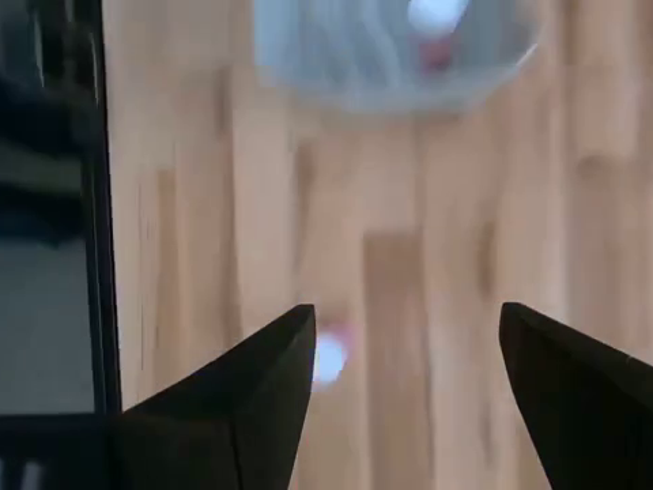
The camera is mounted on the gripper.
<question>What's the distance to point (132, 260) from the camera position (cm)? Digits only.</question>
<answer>34.4</answer>
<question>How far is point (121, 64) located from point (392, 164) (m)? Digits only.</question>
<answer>0.216</answer>
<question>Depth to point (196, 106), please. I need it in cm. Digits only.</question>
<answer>33.0</answer>
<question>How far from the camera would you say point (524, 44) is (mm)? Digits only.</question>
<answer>277</answer>
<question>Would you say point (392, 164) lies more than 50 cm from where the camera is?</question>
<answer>No.</answer>
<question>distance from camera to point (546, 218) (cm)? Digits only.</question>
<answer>27.6</answer>
